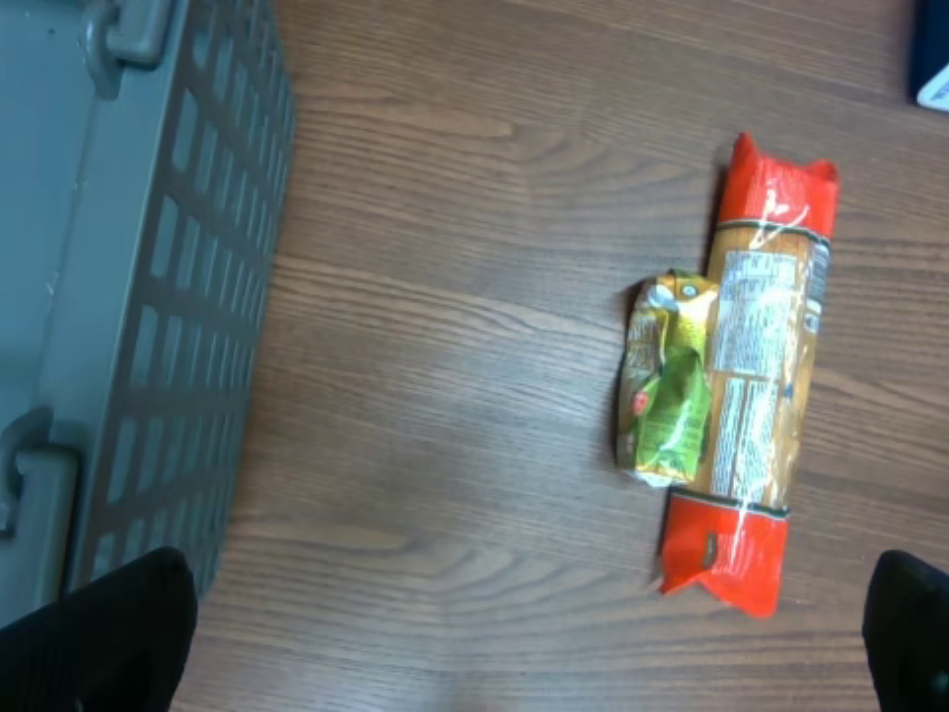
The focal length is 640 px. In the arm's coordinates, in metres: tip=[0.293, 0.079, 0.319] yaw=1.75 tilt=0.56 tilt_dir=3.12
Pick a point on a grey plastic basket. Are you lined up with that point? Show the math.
Grey plastic basket: pixel (89, 151)
Spot straight below the gripper: (455, 456)
Offset right in the picture ≈ -0.109 m
Offset up in the picture ≈ 0.096 m
Picture right, in the arm's axes = (cos(yaw), sin(yaw)) = (cos(1.75), sin(1.75)) = (-0.178, 0.984)
Picture up, in the arm's axes = (-sin(yaw), cos(yaw)) = (-0.984, -0.178)
Move = offset right × picture right + offset up × picture up = -0.109 × (-0.178, 0.984) + 0.096 × (-0.984, -0.178) = (-0.075, -0.124) m
New position = tip + move = (0.293, 0.079) + (-0.075, -0.124) = (0.218, -0.045) m
Length of the move = √((-0.075)² + (-0.124)²) = 0.145 m
Lined up (within 0.02 m)? 0.145 ≥ 0.02, so no
